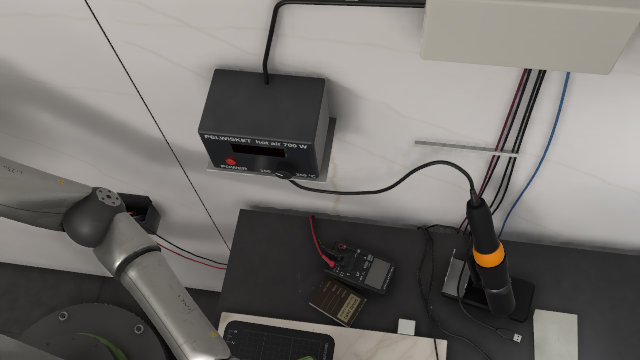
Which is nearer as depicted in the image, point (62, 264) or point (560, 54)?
point (560, 54)

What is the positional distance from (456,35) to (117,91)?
1.721 feet

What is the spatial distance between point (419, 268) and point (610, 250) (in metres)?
0.369

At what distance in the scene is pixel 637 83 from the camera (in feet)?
2.341

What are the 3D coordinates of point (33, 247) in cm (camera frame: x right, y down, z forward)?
(-83.3, 19.6, 178.5)

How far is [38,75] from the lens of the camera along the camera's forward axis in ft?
2.971

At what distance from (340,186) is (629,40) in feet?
1.897

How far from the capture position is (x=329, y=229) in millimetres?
1183

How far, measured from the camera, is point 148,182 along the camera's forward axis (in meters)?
1.210

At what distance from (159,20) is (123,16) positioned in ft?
0.149

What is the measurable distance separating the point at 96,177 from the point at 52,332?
855 mm

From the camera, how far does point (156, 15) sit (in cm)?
73.7

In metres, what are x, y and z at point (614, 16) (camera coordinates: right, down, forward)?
(0.274, -0.152, 0.571)

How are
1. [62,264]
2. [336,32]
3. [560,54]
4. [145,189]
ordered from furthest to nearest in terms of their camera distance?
[62,264] → [145,189] → [336,32] → [560,54]

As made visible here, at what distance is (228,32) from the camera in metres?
0.745

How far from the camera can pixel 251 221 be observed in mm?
1201

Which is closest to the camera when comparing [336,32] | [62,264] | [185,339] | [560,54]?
[560,54]

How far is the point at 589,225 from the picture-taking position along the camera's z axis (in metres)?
1.077

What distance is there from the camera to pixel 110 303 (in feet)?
6.316

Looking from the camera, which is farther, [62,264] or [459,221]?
[62,264]

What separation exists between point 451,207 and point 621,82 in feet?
1.414

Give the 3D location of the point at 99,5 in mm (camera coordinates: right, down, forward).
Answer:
(-265, -209, 737)

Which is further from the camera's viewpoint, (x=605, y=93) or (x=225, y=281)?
(x=225, y=281)
